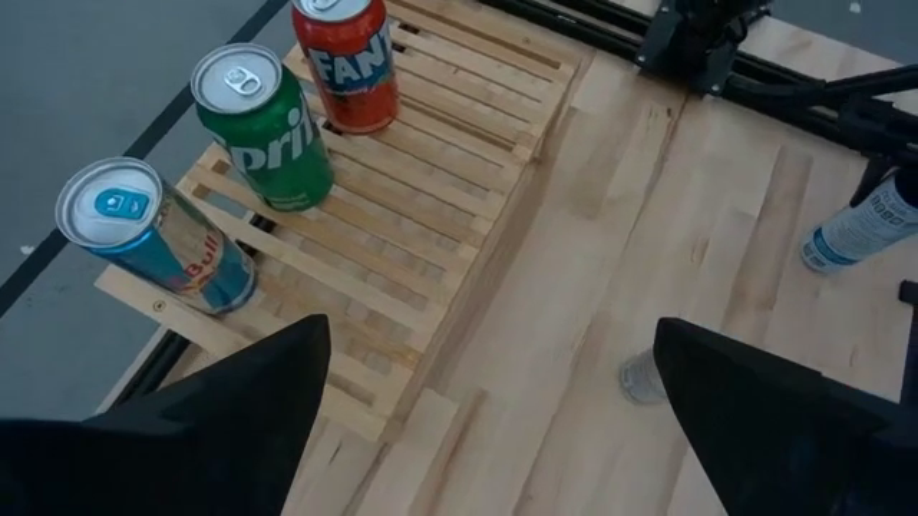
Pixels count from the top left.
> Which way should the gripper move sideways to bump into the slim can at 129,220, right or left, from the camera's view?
left
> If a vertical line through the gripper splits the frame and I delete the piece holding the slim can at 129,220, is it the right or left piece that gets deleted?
left
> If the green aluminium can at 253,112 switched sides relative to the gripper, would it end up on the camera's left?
no
